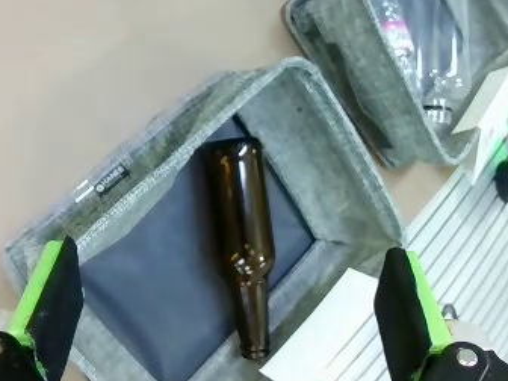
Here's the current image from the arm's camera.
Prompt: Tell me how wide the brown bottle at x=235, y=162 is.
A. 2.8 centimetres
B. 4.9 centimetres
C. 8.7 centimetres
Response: B. 4.9 centimetres

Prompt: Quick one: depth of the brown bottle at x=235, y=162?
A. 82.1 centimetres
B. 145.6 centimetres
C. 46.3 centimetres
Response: C. 46.3 centimetres

